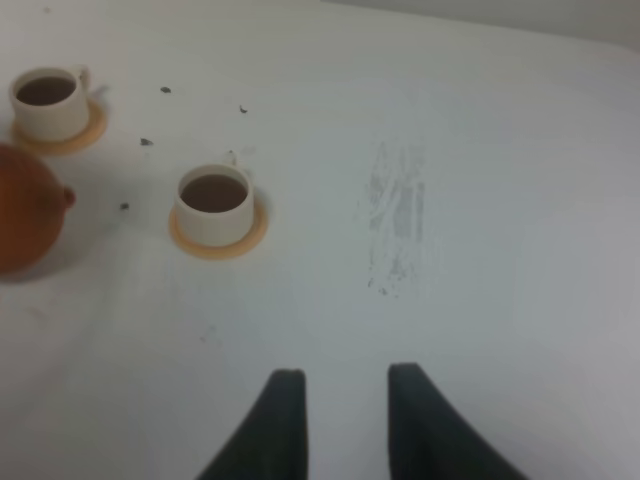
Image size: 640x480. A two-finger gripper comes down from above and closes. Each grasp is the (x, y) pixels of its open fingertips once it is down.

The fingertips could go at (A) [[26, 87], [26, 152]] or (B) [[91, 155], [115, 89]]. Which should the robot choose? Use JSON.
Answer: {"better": "A", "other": "slips"}

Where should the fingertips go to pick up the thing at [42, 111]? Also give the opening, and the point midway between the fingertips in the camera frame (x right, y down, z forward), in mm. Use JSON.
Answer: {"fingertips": [[2, 125], [102, 105]], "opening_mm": 79, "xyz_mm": [-222, -105, 510]}

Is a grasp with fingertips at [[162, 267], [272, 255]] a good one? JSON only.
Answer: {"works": false, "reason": "slips"}

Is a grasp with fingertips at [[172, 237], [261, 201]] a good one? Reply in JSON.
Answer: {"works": true}

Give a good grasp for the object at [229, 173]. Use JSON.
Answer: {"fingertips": [[162, 218], [266, 212]]}

